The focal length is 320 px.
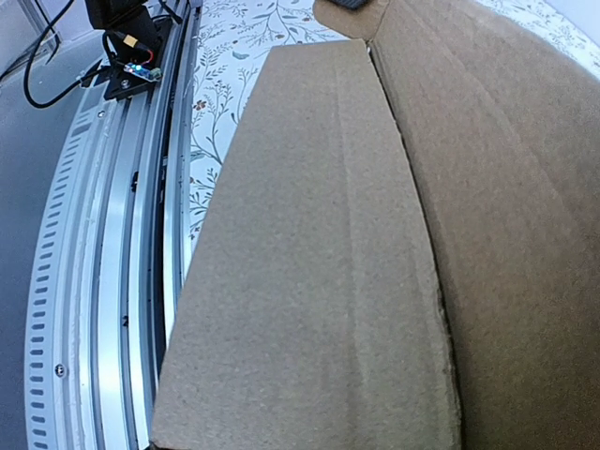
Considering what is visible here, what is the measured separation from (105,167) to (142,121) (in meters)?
0.066

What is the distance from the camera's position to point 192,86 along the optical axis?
318mm

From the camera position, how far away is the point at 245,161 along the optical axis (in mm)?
77

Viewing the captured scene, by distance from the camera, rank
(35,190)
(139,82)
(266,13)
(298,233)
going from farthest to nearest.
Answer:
1. (266,13)
2. (139,82)
3. (35,190)
4. (298,233)

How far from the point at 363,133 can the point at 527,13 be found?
620mm

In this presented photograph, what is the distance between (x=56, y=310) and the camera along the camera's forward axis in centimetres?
20.2

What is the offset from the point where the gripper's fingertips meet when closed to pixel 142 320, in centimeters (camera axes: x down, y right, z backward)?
(1.6, -11.4, -10.8)

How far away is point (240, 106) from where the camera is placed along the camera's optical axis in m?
0.290

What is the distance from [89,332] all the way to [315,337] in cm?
22.7

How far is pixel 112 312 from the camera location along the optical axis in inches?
7.93

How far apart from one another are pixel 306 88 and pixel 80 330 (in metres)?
0.232

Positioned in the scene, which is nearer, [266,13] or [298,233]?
[298,233]

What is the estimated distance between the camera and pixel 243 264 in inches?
2.23

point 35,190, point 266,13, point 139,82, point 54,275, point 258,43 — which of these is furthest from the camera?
point 266,13

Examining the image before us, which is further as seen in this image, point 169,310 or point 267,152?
point 169,310

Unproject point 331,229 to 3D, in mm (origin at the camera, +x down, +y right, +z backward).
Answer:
(1, 6, -61)

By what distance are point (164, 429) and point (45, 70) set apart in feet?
2.192

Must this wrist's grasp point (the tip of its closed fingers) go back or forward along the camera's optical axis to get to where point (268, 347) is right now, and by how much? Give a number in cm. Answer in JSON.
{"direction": "back", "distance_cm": 4.7}

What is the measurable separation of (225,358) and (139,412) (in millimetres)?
187

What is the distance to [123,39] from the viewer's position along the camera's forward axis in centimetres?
30.7

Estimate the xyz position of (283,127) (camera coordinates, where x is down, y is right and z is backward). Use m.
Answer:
(-0.027, -0.005, -0.086)

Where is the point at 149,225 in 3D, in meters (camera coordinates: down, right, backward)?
(0.002, -0.123, -0.240)

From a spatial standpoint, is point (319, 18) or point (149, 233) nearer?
point (319, 18)

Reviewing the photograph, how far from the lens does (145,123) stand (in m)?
0.297

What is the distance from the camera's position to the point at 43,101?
1.176 ft

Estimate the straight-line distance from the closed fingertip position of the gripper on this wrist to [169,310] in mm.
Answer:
159

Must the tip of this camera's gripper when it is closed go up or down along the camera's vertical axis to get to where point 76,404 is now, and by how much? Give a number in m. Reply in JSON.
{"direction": "down", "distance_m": 0.079}
